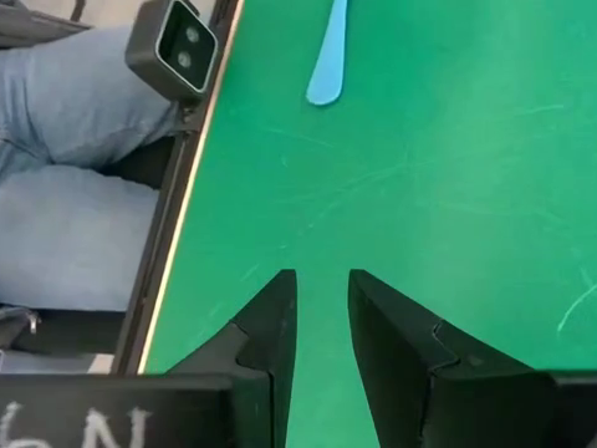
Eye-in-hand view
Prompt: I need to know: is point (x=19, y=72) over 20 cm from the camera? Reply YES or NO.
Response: YES.

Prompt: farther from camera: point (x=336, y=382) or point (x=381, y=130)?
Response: Point (x=381, y=130).

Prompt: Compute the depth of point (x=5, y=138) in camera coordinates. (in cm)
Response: 53.5 cm.

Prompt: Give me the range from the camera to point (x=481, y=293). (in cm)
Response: 17.0 cm.

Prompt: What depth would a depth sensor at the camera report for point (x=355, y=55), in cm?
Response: 23.0 cm.

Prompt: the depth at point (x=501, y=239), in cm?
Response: 17.3 cm.

